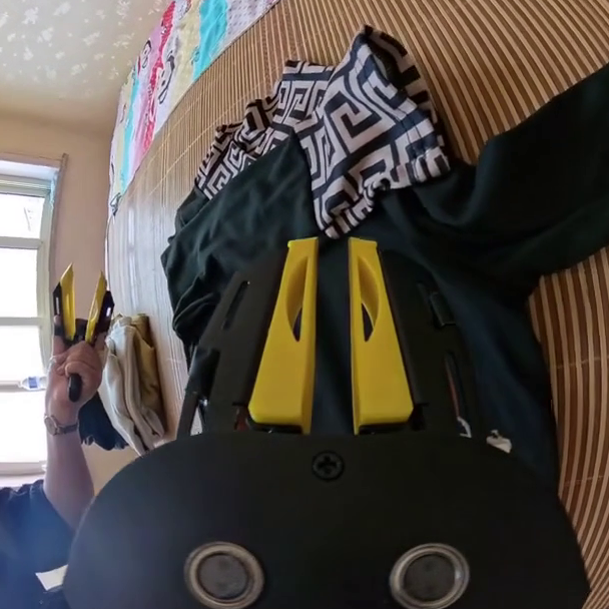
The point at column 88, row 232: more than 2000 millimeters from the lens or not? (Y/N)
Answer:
N
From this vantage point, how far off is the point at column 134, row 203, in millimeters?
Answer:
694 millimeters.
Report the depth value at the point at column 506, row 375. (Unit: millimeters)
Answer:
Maybe 140 millimeters.
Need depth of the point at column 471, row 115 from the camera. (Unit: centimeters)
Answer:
About 14 centimeters.
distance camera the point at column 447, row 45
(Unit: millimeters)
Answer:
Looks like 133 millimeters.
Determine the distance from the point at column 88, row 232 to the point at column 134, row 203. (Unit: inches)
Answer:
Around 39 inches.
